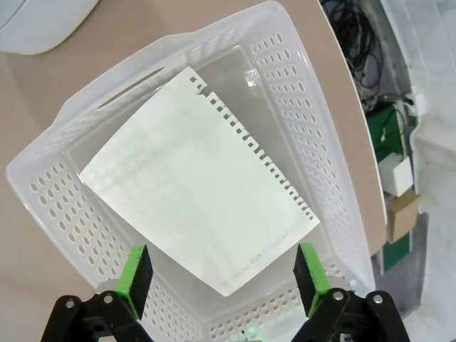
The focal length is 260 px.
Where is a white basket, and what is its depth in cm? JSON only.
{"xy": [249, 56], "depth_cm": 20.1}
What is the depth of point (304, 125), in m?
0.19
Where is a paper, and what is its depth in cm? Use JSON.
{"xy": [179, 171], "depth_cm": 22.8}
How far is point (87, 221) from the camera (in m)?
0.20
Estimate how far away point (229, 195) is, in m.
0.24
